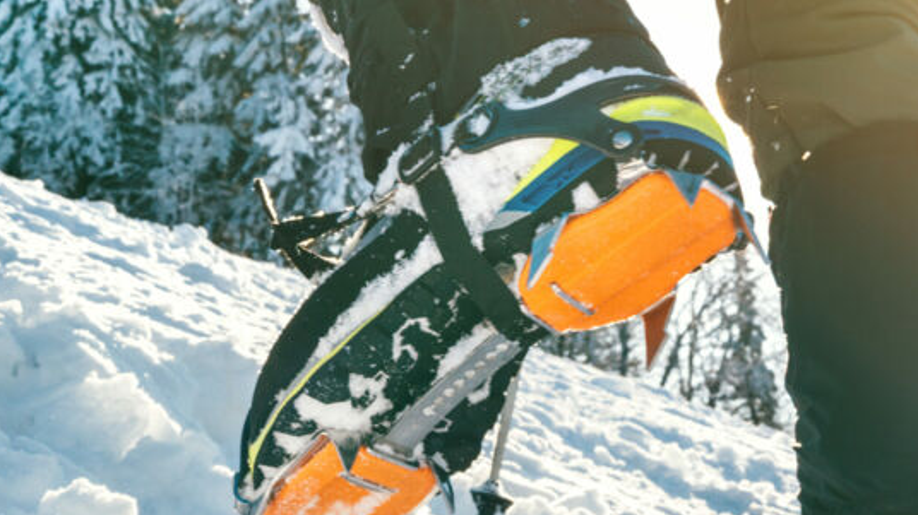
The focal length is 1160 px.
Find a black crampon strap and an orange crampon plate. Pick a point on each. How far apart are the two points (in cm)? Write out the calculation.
Black crampon strap: at (471, 260), depth ≈ 65.5 cm
Orange crampon plate: at (624, 254), depth ≈ 62.9 cm
Difference across the image ≈ 8.0 cm
Depth difference = 65.5 - 62.9 = 2.6 cm
Distance = √(difference across the image² + depth difference²) = √(8.0² + 2.6²) = 8.4 cm
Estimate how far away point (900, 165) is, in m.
0.672
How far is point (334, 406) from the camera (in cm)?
70.5
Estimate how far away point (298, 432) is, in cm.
72.0
